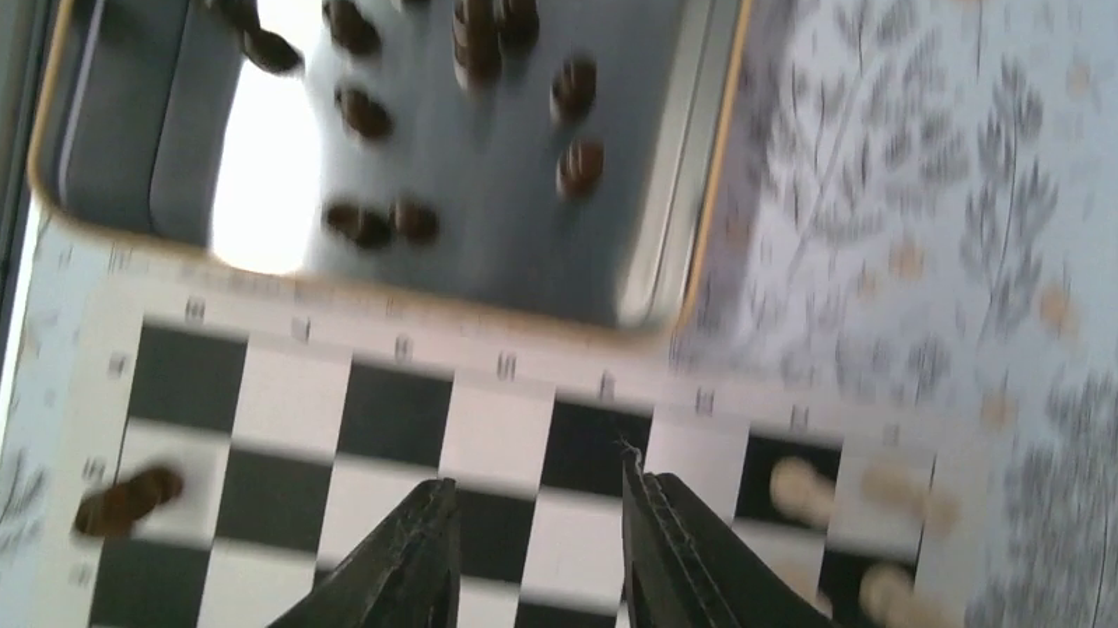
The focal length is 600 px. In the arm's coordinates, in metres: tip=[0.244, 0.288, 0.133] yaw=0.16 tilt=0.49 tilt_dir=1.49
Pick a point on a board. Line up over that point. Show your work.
Board: at (395, 410)
Going straight down, the gripper lands at: (517, 402)
Error right in the picture: about -0.043 m
Error up in the picture: about -0.002 m
Picture right, in the arm's axes = (cos(yaw), sin(yaw)) = (cos(0.16), sin(0.16)) = (0.987, 0.159)
Picture up, in the arm's axes = (-sin(yaw), cos(yaw)) = (-0.159, 0.987)
Move = error right * picture right + error up * picture up = -0.043 * (0.987, 0.159) + (-0.002) * (-0.159, 0.987) = (-0.042, -0.009) m
New position = tip + move = (0.244, 0.288) + (-0.042, -0.009) = (0.202, 0.279) m
Distance to move = sqrt((-0.042)^2 + (-0.009)^2) = 0.043 m
Lined up to begin with (within 0.02 m)? 0.043 >= 0.02, so no
